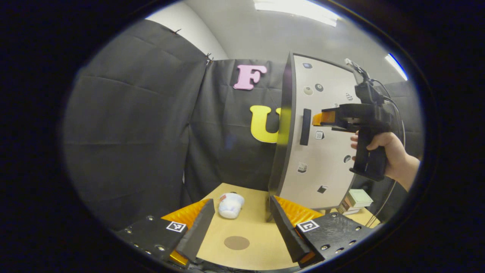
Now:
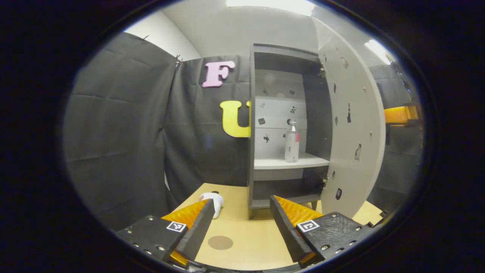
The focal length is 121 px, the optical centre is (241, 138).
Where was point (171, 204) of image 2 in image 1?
[184, 202]
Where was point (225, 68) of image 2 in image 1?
[257, 72]
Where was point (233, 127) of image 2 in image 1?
[261, 131]
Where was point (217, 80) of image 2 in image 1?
[248, 84]
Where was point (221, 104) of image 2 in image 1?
[251, 108]
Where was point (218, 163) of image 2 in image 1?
[241, 165]
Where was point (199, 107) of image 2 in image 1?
[229, 108]
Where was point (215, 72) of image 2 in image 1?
[247, 75]
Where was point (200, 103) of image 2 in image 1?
[230, 104]
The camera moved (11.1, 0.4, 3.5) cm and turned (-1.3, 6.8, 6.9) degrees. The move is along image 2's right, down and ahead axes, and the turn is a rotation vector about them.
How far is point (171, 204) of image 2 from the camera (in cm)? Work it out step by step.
In image 1: (184, 202)
Lens distortion: too large to triangulate
Estimated depth ≈ 103.2 cm
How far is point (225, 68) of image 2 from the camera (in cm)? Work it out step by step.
In image 1: (257, 72)
Lens distortion: too large to triangulate
Estimated depth ≈ 107.4 cm
